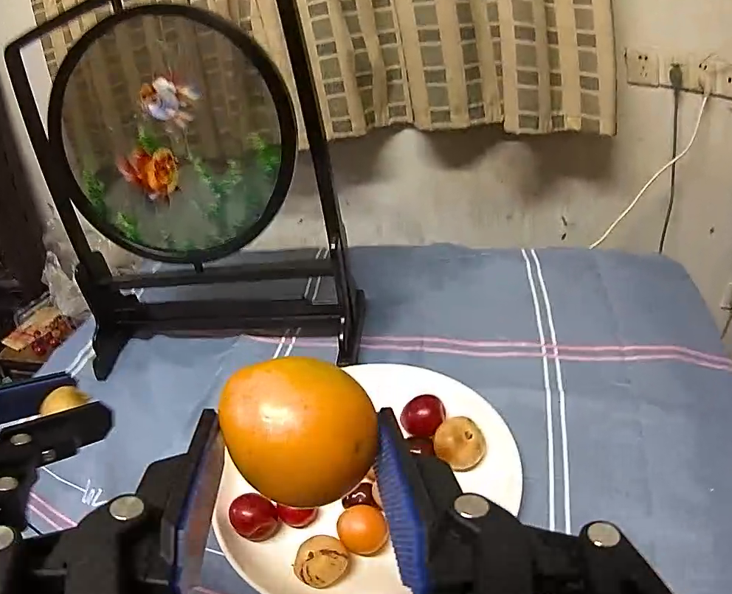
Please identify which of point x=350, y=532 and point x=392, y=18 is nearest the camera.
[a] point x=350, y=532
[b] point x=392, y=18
a
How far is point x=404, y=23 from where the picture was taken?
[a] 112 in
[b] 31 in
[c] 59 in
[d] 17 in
b
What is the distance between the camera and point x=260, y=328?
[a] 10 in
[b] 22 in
b
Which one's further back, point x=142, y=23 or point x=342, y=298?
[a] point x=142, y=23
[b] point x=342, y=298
b
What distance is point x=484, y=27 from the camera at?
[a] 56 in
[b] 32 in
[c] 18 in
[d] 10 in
b
